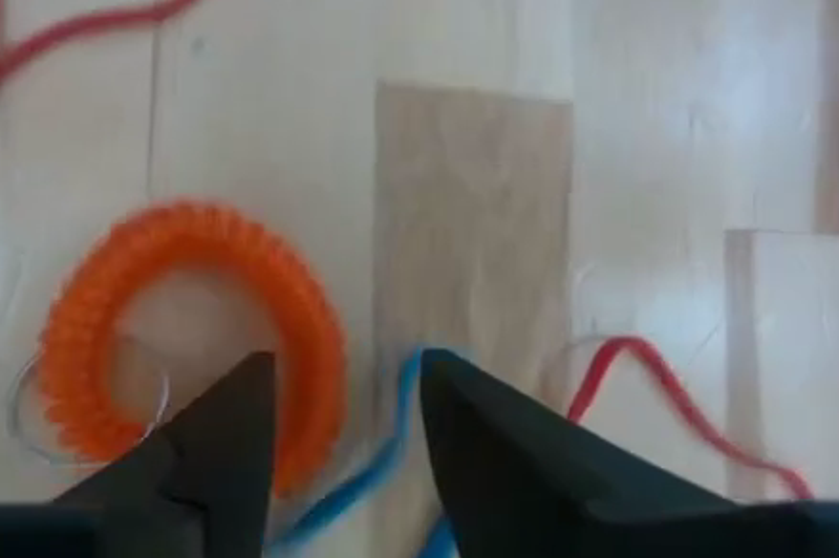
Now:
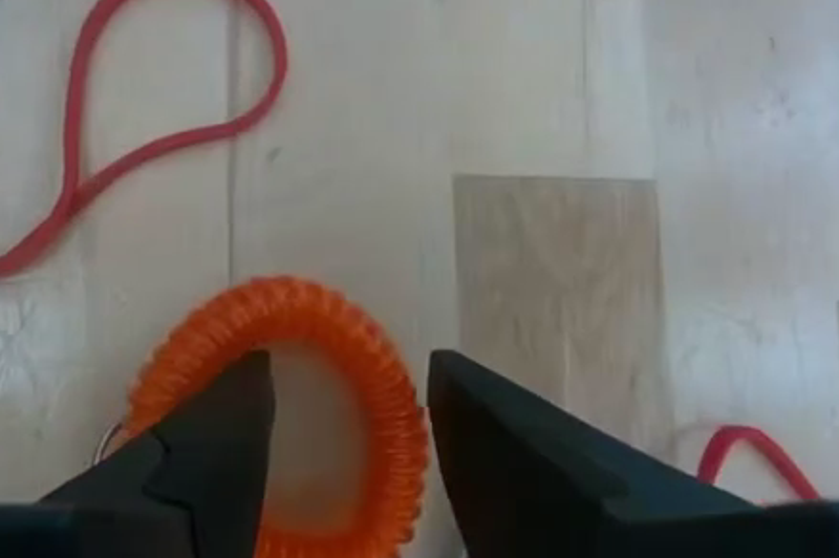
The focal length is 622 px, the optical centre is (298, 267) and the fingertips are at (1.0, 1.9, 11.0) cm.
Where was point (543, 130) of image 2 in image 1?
[467, 48]
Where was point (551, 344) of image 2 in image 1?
[462, 254]
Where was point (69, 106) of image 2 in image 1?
out of view
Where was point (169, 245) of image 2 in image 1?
[87, 122]
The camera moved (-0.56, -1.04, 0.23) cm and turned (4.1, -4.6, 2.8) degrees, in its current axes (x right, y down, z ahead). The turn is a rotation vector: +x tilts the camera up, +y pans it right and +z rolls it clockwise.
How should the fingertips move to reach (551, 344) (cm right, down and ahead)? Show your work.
In image 1: (462, 254)
Lens distortion: small
Corrected for the turn = (462, 254) rotated by (-4.1, 4.6, -2.8) degrees = (517, 289)
Shift in y = 289 - 344 = -55 px
Pixels from centre = 289 - 267 = 22 px
Depth = (focal length * move down - pixels from centre * move ahead) / shift = (622 * (-1.04) - 22 * 0.23) / (-55) = (-646.88 - 5.06) / (-55) = -651.94 / (-55) = 11.9 cm
Right of the camera = (x - centre x) * depth / focal length = (551 - 298) * 11.9 / 622 = 4.8 cm
Down from the camera = (y - centre y) * depth / focal length = (344 - 267) * 11.9 / 622 = 1.5 cm
From the fingertips = (right, down, depth) - fingertips = (4.8, 1.5, 11.9) - (1.0, 1.9, 11.0) = (3.8, -0.4, 0.9) cm
Is that point where the fingertips would close? maybe
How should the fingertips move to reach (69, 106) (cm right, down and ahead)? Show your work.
In image 1: out of view, so can't triangulate
Depth: about 10.0 cm
Right of the camera = (x - centre x) * depth / focal length = (69 - 298) * 10.0 / 622 = -3.7 cm
Down from the camera = (y - centre y) * depth / focal length = (106 - 267) * 10.0 / 622 = -2.6 cm
From the fingertips = (right, down, depth) - fingertips = (-3.7, -2.6, 10.0) - (1.0, 1.9, 11.0) = (-4.7, -4.5, -1.0) cm
Is that point where the fingertips would close? no
